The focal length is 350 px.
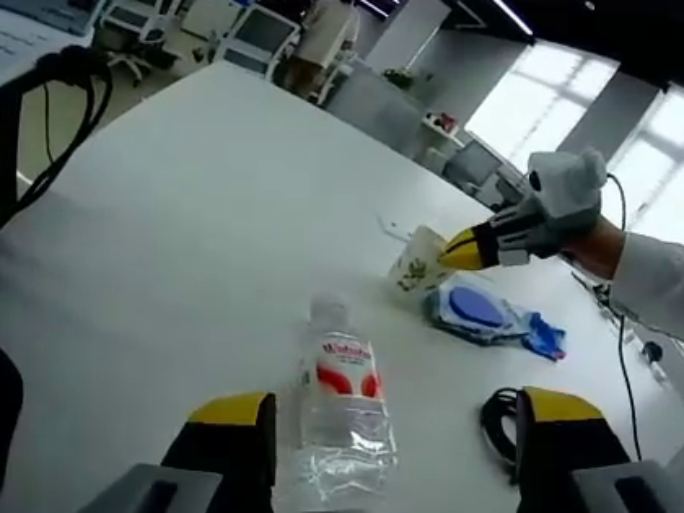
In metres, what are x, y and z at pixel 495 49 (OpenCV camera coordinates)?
(2.275, -3.234, 4.222)

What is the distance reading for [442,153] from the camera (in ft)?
11.07

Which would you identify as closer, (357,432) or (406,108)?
(357,432)

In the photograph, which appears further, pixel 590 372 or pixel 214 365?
pixel 590 372

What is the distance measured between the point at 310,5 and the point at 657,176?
335.7 centimetres

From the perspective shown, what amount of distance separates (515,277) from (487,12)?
17.356ft

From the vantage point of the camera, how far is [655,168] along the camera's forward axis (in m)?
1.86

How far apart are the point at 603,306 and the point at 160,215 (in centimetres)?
174.4

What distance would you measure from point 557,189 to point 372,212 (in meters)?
0.35

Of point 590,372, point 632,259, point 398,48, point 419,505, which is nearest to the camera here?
point 419,505

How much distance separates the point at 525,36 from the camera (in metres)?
3.61

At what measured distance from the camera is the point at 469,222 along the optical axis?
936 mm

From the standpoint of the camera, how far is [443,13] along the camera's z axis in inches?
185.91

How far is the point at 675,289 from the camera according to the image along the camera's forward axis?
22.8 cm

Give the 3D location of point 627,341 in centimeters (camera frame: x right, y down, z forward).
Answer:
(125.4, 40.4, 110.4)

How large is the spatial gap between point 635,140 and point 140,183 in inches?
135.01

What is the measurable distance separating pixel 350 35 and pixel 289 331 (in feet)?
9.34

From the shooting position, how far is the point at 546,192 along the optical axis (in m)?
0.28

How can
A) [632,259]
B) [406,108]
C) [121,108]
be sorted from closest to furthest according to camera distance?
[632,259] → [406,108] → [121,108]

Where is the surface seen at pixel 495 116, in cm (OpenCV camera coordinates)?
(196.6, -184.5, 389.0)

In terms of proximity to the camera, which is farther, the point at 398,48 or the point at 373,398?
the point at 398,48

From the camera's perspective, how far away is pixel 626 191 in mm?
2106

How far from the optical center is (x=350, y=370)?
217 millimetres
